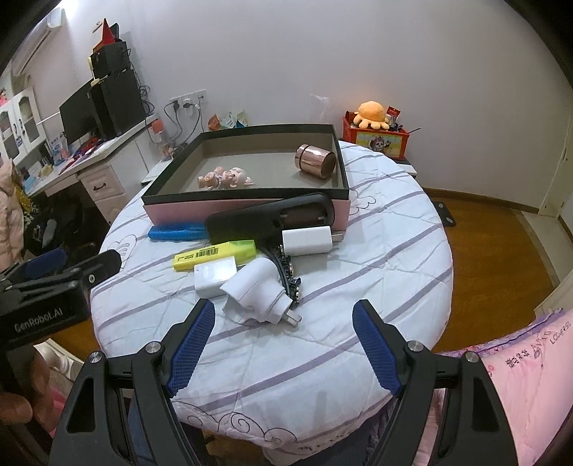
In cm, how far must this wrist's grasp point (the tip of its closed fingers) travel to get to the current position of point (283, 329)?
7.2

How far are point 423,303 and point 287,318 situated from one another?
0.462 ft

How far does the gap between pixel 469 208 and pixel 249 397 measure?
200.3 cm

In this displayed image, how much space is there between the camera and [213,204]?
260mm

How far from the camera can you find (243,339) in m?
0.186

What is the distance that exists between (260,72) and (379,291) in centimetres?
122.4

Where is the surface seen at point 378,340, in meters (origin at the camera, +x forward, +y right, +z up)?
(0.080, 0.040, -0.040)

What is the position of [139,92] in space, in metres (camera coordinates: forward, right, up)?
(0.879, -0.862, 0.925)

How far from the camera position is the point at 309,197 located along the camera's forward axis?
9.02 inches

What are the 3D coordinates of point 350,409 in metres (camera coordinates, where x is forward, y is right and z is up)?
(0.139, 0.056, -0.135)

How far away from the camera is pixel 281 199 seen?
9.65 inches

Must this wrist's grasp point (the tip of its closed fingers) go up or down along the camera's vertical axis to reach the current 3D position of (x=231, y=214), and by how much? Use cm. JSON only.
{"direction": "up", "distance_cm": 7.3}

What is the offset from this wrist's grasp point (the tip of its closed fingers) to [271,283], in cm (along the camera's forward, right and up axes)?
(6.0, -1.1, 0.4)

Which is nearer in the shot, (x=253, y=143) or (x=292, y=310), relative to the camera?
(x=292, y=310)

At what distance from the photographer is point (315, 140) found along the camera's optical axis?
1.318ft

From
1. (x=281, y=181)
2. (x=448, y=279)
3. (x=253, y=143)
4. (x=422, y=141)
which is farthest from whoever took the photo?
(x=422, y=141)

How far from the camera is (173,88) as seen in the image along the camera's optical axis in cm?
96.0

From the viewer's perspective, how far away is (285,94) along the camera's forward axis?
1.008 metres

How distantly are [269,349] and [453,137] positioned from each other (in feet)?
5.422

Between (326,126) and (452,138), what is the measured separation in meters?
1.336

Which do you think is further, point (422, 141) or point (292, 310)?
point (422, 141)

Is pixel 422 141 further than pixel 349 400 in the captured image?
Yes

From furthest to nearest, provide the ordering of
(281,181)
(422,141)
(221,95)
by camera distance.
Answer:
1. (422,141)
2. (221,95)
3. (281,181)

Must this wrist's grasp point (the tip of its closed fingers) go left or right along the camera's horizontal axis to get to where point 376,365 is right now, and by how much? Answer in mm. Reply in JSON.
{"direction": "right", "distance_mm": 40}

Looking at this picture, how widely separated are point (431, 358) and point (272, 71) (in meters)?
1.292

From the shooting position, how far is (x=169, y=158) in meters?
1.138

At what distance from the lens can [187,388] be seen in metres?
0.154
